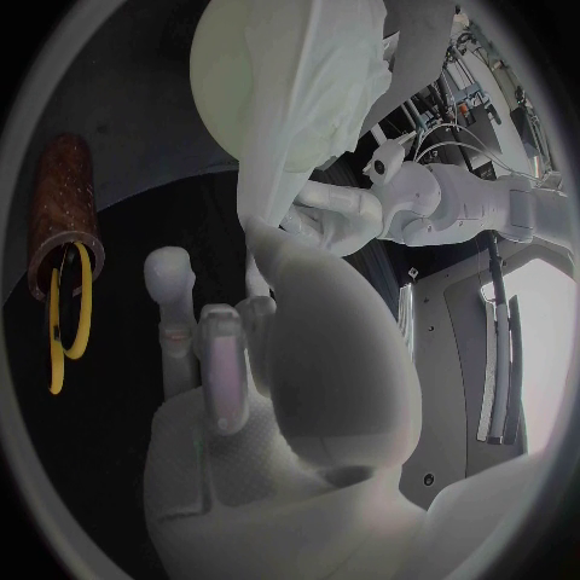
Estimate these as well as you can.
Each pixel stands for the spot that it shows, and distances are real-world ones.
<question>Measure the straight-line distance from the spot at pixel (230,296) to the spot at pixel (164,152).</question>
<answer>39.7 centimeters</answer>
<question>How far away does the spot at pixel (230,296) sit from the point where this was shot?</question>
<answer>51.5 centimeters</answer>
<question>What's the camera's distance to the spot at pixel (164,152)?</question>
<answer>15.8 centimeters</answer>
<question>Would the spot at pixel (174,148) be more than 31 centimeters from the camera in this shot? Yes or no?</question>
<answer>no</answer>
